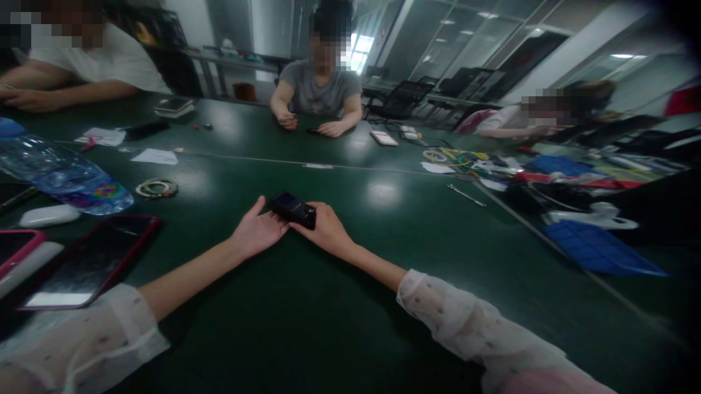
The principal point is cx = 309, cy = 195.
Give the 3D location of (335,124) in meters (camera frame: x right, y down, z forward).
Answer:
(0.110, -0.409, 0.731)

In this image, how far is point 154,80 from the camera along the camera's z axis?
2.753 feet

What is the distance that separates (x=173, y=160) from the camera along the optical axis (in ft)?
1.60

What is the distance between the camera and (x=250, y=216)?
28.7 cm

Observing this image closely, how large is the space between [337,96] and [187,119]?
74.7 centimetres

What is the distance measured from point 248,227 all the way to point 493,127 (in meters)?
1.76

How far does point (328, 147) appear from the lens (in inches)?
29.94

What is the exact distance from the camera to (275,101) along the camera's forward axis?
0.82 metres

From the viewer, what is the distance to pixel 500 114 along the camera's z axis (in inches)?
47.39

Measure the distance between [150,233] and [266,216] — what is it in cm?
19.4

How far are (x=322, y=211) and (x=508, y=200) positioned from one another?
635 millimetres

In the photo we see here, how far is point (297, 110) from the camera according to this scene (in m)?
1.00

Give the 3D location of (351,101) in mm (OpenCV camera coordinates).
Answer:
(225, -667, 905)

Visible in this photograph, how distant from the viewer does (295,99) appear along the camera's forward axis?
969mm

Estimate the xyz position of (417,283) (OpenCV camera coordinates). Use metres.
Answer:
(0.157, 0.167, 0.247)

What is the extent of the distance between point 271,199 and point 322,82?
0.97 metres

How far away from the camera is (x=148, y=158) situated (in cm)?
47.5
